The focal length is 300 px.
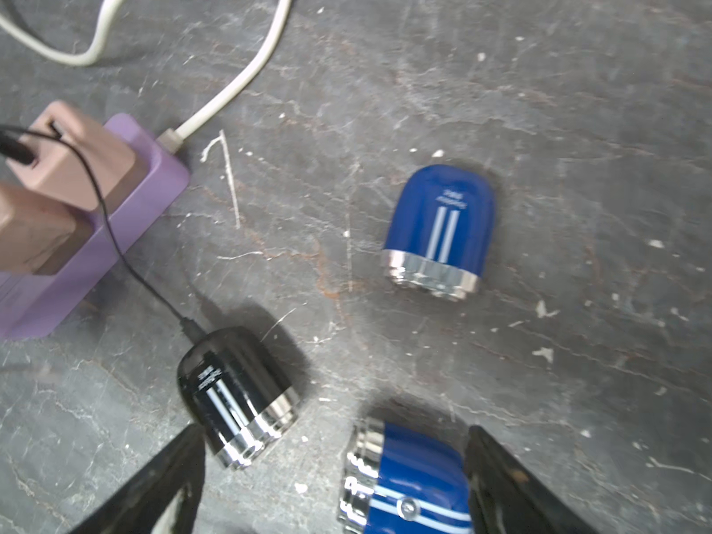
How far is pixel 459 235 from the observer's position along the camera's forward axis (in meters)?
0.164

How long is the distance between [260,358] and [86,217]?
0.449 feet

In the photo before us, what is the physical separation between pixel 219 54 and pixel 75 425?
269 millimetres

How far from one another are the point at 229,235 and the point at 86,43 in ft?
0.637

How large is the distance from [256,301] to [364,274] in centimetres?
7.5

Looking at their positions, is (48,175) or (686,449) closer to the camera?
(48,175)

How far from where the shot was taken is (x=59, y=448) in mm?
195

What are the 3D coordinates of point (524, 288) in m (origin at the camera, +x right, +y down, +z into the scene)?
(0.104, 0.012, 0.193)

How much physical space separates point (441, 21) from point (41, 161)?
0.821 ft

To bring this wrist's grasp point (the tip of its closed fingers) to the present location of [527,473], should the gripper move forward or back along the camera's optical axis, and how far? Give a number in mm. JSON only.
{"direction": "back", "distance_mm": 21}

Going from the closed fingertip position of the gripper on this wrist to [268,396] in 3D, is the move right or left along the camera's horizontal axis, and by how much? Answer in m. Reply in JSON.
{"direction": "left", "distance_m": 0.044}

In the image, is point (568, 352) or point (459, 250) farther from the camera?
point (568, 352)

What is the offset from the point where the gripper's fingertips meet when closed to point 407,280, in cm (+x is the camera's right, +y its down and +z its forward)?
(3.3, -4.4, 7.1)

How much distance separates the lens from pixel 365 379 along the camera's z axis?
192 mm

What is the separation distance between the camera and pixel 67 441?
195mm

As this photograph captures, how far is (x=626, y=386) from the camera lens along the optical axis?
186 mm

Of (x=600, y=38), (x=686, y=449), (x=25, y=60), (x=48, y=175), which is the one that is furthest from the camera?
(x=25, y=60)

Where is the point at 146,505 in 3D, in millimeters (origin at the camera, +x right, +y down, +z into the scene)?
(-52, 55, 71)

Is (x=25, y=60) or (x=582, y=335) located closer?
(x=582, y=335)

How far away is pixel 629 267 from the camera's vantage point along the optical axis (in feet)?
0.629

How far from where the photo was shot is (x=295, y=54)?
0.215 metres

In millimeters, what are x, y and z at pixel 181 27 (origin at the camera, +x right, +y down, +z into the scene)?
(-134, -171, 222)

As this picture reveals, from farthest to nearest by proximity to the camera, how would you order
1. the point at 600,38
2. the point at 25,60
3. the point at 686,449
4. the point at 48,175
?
1. the point at 25,60
2. the point at 600,38
3. the point at 686,449
4. the point at 48,175

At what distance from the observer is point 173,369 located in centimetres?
19.8

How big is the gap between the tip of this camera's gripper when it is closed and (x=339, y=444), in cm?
10.9

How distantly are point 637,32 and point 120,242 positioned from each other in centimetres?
36.8

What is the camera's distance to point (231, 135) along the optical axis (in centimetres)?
21.1
